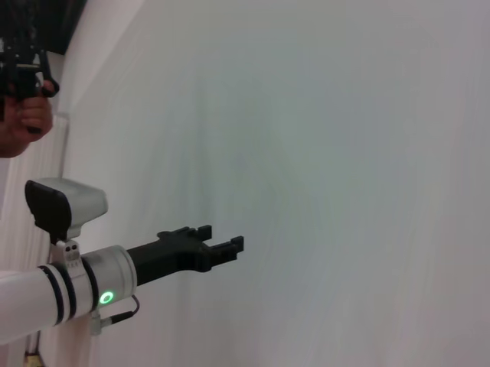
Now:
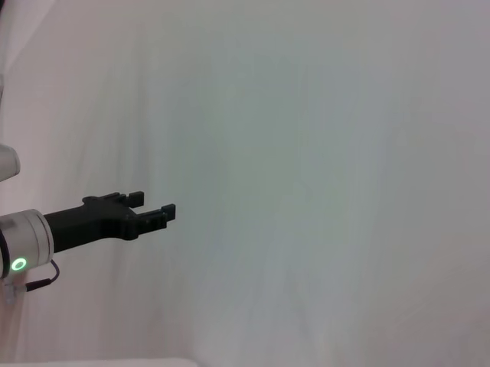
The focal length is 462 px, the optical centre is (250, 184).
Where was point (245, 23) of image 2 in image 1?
[299, 56]
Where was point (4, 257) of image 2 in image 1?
[93, 291]
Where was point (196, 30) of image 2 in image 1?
[251, 66]
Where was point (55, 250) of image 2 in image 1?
[138, 283]
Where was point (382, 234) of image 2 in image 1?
[454, 261]
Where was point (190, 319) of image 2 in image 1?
[256, 349]
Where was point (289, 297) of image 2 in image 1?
[358, 327]
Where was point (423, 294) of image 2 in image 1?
out of view
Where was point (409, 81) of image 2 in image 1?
[473, 104]
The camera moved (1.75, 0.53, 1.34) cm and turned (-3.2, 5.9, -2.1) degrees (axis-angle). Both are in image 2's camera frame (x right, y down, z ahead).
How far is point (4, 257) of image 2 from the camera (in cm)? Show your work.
In image 1: (93, 291)
Lens distortion: small
With the camera's turn undone = (93, 291) rotated by (3.2, -5.9, 2.1) degrees = (36, 261)
Shift in x = 36 - 4 = 32 px
Pixels from centre = 36 - 250 = -214 px
Depth = (focal length * move right - pixels from centre * move ahead) / shift = (462 * 1.75 - (-214) * 1.34) / 32 = (808.5 - (-286.76)) / 32 = 1095.26 / 32 = 34.2 cm
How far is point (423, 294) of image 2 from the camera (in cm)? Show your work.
In image 1: out of view, so can't triangulate
Estimated depth: about 45.5 cm
